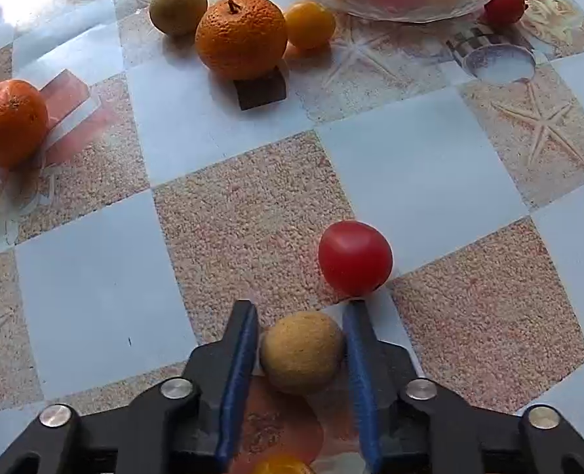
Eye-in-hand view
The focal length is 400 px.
> How far into the scene is the point at [164, 307], counting from the camera?
Options: 217 mm | 132 mm | 356 mm
132 mm
> How far into the scene is the point at [113, 351], counting from the camera?
Options: 127 mm | 58 mm | 86 mm
127 mm
> How far into the scene is the point at [381, 111], counting from the camera?
Options: 55 mm | 92 mm | 152 mm
152 mm
